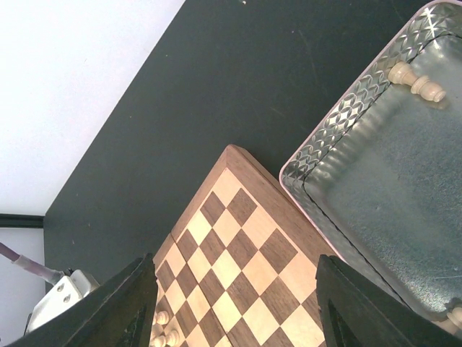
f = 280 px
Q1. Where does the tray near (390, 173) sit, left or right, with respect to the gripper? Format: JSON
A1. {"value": "right"}

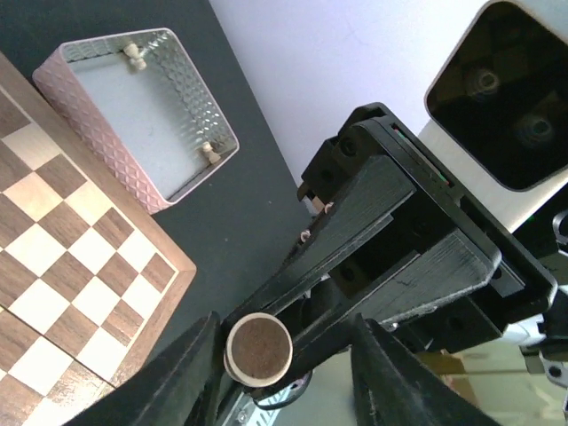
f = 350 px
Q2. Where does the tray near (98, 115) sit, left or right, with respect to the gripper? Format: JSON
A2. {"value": "left"}

